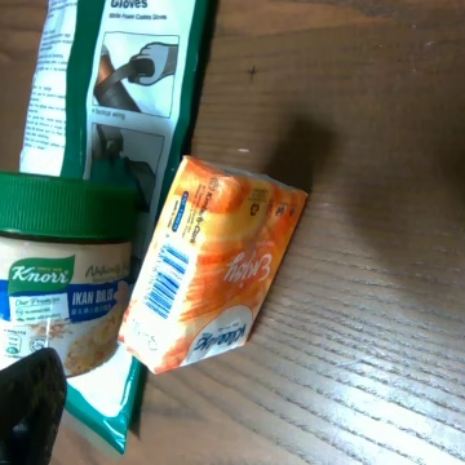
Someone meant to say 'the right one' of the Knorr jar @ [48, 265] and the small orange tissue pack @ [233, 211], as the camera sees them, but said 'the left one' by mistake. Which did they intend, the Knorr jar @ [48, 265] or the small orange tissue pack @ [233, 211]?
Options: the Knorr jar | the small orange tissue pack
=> the small orange tissue pack
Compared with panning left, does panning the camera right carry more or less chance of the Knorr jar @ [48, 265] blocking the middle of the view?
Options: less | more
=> less
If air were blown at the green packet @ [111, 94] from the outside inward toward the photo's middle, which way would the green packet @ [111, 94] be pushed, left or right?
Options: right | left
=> right
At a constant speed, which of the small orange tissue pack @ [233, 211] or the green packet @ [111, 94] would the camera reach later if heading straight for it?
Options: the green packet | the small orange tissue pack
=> the green packet
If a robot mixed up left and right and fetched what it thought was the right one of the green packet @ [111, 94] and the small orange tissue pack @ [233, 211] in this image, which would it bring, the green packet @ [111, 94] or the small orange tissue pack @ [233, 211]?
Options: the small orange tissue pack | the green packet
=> the green packet
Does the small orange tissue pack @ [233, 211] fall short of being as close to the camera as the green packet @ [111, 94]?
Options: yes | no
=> no
